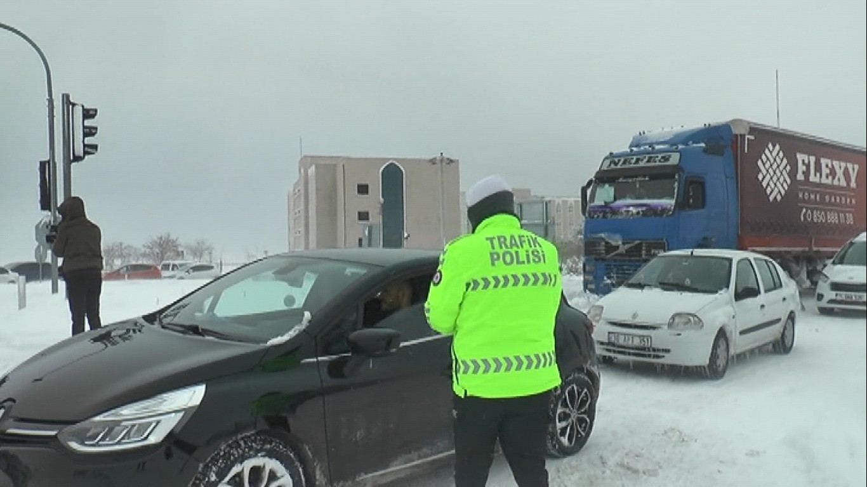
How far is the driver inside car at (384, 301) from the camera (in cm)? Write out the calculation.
Edge pixels: (363, 315), (412, 288)
Actual size ≈ 32.3 cm
Size in pixels = √((412 − 363)² + (315 − 288)²) = 56 px
Focal length ≈ 690 px
Distance from the camera = focal length × actual size / size in pixels = 690 × 32.3 / 56 = 398.0 cm
